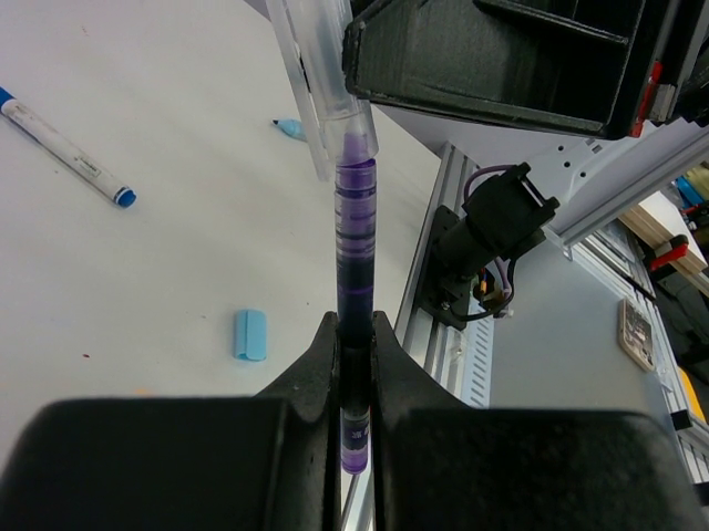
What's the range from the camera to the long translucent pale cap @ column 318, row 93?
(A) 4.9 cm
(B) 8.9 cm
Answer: B
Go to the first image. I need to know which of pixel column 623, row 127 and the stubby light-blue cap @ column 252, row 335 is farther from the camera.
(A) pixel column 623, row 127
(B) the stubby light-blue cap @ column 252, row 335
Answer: B
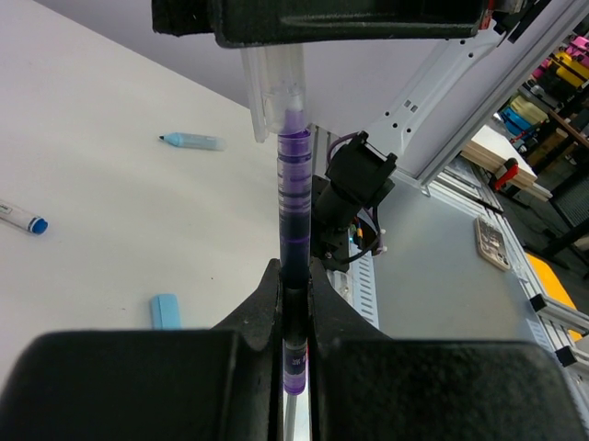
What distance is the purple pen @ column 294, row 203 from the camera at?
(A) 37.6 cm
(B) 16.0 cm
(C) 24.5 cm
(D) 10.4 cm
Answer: D
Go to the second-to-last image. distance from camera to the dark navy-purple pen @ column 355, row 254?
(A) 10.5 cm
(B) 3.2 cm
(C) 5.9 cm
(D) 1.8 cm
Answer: A
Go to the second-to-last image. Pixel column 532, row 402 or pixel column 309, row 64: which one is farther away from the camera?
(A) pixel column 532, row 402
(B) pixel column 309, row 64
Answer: A
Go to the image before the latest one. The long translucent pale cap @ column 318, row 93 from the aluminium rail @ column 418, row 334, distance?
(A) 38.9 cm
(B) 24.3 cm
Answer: A
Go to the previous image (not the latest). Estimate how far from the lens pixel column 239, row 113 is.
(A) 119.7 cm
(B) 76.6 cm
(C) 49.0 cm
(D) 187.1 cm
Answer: C
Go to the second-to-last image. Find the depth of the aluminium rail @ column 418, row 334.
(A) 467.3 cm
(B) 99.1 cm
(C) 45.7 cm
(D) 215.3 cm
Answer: C
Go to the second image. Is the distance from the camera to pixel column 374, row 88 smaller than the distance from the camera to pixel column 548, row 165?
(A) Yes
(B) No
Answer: A
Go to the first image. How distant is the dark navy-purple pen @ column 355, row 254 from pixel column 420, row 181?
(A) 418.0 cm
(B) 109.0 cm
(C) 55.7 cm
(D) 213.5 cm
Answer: C
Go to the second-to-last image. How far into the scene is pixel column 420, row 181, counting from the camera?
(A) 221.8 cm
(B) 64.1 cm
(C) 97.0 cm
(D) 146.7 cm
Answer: B
